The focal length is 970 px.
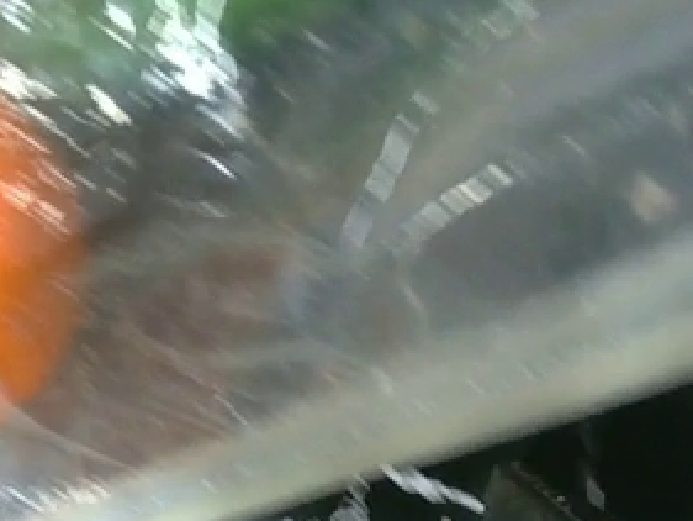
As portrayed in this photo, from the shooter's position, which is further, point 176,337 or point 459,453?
point 176,337

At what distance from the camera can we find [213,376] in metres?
0.184

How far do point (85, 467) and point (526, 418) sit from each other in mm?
93

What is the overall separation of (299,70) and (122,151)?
40 millimetres

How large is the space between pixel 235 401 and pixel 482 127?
0.067 metres

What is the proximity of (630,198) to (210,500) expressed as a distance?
0.305ft

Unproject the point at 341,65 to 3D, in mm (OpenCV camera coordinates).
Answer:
(-1, -34, 177)

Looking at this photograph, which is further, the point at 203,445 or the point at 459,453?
the point at 203,445

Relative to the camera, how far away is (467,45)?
167 millimetres

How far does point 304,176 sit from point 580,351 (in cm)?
5.8

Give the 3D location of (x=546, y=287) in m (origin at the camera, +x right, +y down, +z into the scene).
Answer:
(0.032, 0.005, 0.159)

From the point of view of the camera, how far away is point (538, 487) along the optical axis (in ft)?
0.437

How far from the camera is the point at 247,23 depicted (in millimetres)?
184

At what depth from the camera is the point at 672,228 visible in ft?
0.499

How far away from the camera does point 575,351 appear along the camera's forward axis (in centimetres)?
15.7

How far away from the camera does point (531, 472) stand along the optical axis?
158mm

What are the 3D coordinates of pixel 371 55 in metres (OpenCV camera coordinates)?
(0.004, -0.035, 0.174)

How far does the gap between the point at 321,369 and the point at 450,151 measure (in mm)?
44

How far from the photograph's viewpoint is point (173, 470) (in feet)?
0.612

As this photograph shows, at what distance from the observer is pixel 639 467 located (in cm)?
15.2
